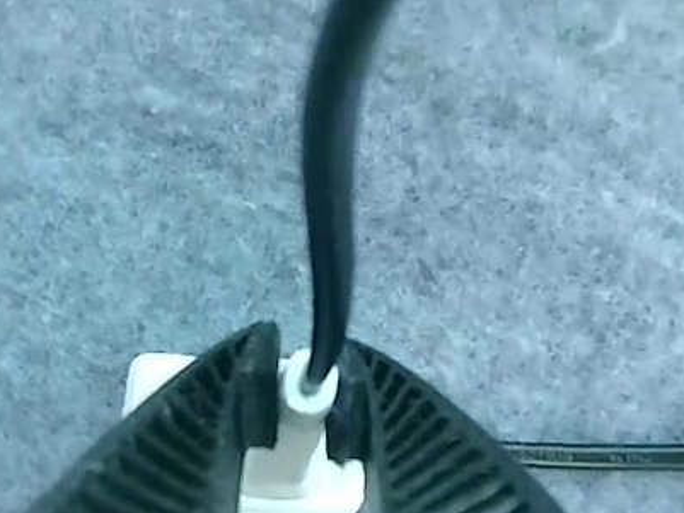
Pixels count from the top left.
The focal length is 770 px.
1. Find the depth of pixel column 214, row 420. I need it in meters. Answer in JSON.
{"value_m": 0.107}
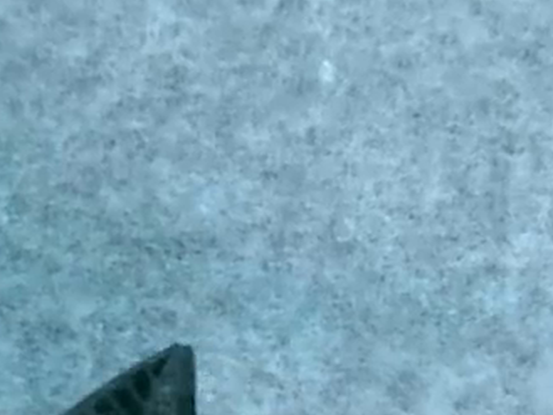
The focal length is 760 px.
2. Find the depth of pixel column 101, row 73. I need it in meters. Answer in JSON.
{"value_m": 0.133}
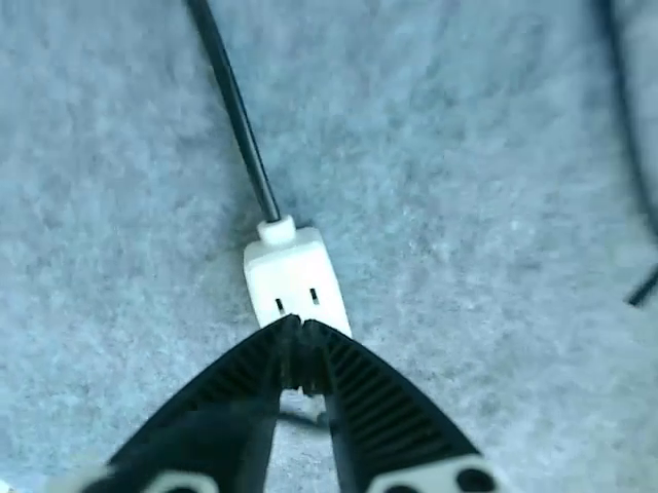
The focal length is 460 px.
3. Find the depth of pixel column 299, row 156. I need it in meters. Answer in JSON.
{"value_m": 0.154}
